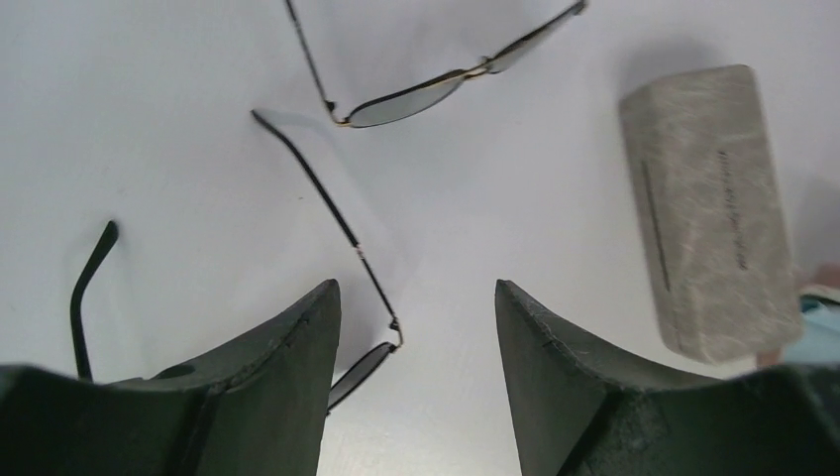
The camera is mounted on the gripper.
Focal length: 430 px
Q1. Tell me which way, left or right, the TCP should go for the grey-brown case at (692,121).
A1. Right

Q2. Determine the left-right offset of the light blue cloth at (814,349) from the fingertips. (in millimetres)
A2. Right 252 millimetres

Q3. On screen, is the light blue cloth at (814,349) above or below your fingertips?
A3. Below

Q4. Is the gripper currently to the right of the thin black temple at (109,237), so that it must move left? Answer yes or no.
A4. Yes

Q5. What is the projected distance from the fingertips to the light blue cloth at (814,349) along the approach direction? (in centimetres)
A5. 3.5 centimetres

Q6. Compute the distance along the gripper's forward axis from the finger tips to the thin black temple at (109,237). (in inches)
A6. 2.4 inches

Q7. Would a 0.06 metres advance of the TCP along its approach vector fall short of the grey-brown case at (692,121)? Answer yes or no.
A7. Yes

